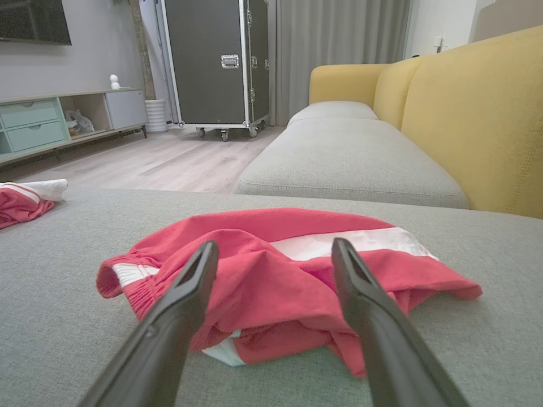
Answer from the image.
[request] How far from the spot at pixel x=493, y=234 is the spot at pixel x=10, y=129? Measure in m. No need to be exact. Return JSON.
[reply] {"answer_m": 2.48}
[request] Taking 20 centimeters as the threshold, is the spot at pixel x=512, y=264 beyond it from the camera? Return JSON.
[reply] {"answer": true}
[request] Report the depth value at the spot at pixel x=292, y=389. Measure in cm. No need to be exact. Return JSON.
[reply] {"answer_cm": 18}
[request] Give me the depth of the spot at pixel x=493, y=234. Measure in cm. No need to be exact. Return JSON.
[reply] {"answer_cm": 36}
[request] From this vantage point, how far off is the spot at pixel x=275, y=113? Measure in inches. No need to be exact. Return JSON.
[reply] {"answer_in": 148}
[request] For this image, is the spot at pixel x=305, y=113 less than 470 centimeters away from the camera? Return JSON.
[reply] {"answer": true}
